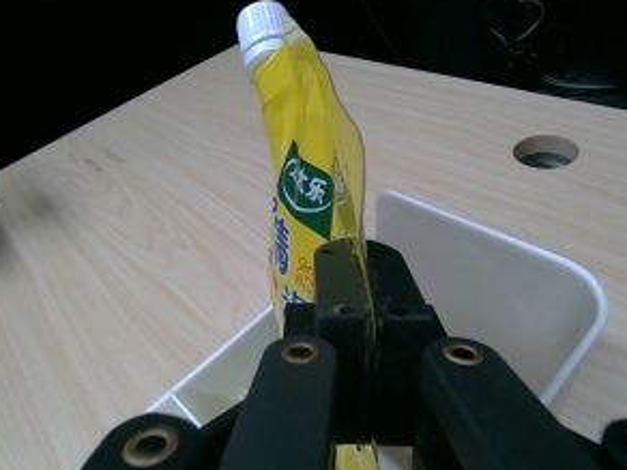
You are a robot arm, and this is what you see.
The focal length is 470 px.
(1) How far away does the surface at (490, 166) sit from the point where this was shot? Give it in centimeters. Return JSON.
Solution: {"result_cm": 38.6}
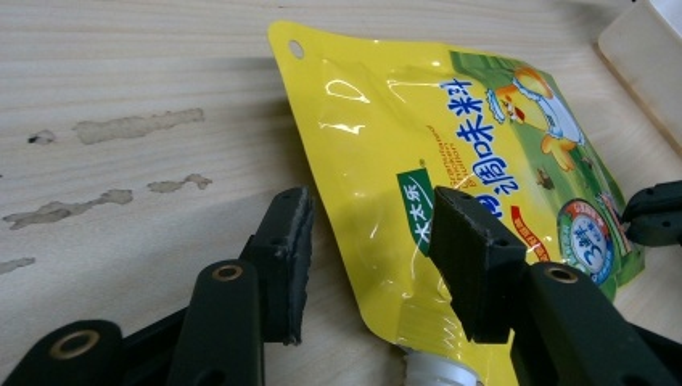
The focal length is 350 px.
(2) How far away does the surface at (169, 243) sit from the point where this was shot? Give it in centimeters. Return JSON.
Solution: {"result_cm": 10.5}
